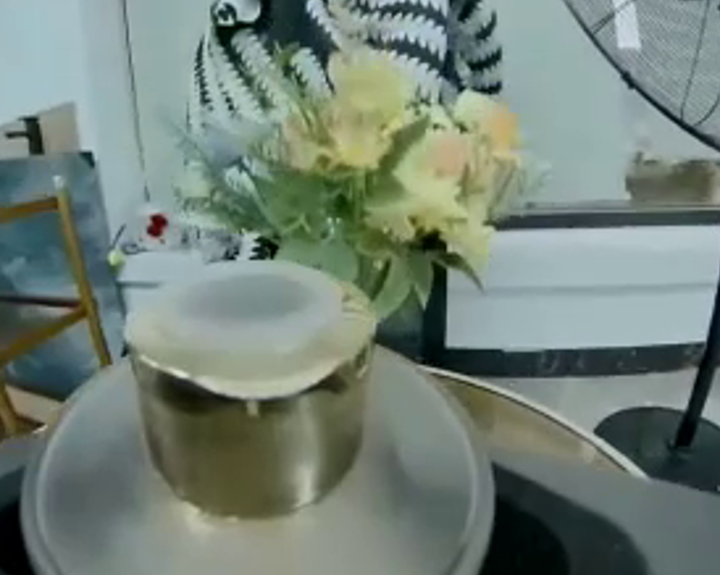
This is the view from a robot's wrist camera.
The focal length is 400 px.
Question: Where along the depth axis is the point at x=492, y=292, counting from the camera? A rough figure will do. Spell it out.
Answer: One thousand one hundred fifty millimetres

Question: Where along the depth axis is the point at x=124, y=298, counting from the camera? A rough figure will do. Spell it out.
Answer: One thousand three hundred forty-three millimetres

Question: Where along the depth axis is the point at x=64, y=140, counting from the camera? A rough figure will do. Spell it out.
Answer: One thousand one hundred seven millimetres

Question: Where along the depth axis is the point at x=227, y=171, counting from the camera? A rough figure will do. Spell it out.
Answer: Two hundred seventy millimetres

